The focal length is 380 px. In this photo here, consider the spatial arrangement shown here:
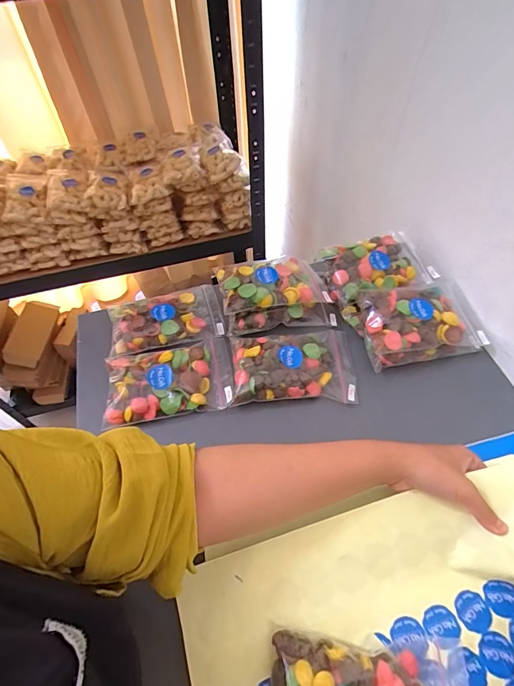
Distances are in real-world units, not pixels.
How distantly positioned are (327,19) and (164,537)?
896mm

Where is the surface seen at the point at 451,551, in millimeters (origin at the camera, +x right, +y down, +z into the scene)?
(174, 187, 339)

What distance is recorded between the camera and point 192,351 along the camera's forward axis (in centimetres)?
46.2

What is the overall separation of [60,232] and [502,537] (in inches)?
36.03

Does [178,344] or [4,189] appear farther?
[4,189]

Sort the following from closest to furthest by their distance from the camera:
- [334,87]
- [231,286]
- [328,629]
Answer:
[328,629]
[231,286]
[334,87]

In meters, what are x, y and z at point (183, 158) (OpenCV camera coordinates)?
(-0.160, -0.399, 0.819)

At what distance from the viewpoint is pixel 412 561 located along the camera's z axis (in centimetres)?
33.5

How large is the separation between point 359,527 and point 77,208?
79.8 cm

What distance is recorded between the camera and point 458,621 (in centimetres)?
31.6

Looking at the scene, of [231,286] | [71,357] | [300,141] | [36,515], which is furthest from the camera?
[71,357]

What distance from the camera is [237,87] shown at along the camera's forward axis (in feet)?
3.28

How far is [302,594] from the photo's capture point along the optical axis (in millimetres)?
319

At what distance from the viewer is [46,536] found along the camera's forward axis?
0.706ft

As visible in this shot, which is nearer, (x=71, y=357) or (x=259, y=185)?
(x=259, y=185)

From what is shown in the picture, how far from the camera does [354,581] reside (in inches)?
12.87

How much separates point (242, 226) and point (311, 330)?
557mm

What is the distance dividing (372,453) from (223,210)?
28.94 inches

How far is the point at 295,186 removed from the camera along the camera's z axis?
43.75 inches

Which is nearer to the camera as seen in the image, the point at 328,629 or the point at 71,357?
the point at 328,629

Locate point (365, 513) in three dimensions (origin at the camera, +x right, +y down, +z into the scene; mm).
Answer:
(99, 155, 344)

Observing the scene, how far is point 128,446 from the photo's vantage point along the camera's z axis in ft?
0.87

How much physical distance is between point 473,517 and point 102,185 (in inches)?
34.23
